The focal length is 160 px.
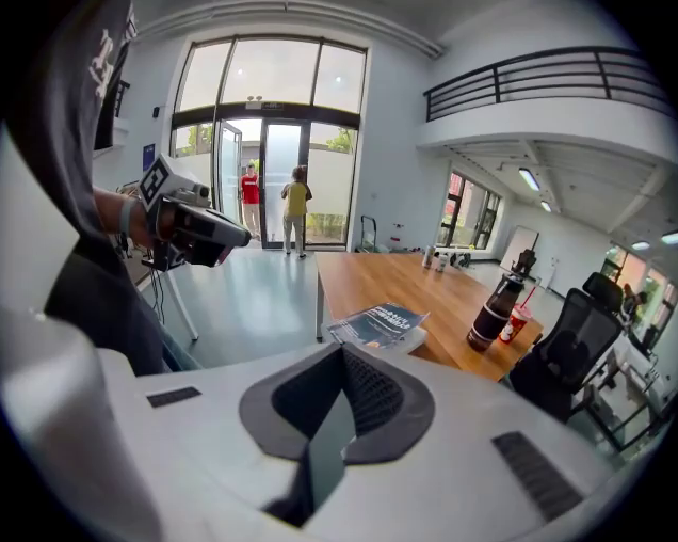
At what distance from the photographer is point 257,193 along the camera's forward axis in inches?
102.25

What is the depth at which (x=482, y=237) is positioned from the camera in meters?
4.459

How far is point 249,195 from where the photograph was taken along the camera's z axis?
2.580 m

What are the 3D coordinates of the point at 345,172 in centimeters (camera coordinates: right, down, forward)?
(13.2, -195.3, 285.8)

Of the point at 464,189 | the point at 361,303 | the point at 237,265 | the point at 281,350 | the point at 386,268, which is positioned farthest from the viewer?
the point at 464,189

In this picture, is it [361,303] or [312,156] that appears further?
[312,156]

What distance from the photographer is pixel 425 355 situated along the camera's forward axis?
0.392m

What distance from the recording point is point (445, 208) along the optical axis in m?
3.321

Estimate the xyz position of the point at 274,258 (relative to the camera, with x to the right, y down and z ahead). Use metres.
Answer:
(-1.179, -0.220, 2.809)

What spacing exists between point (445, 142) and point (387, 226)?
1948 mm

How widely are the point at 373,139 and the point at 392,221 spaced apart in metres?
1.639

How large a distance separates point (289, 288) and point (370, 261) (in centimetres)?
137.4

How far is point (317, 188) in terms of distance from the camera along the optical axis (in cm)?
286.7

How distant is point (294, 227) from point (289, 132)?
1.778 metres

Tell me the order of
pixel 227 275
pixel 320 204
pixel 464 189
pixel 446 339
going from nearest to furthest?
pixel 446 339, pixel 227 275, pixel 320 204, pixel 464 189

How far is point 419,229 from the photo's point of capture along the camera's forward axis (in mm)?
3373

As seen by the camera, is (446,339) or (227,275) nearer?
(446,339)

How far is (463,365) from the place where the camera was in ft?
1.154

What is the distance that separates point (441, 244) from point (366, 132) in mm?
3517

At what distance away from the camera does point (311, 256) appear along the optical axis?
10.010ft

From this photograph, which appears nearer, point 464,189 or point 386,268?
point 386,268

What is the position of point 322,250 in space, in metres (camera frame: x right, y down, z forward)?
(-0.346, -0.435, 3.314)

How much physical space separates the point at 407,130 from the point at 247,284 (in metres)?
3.901
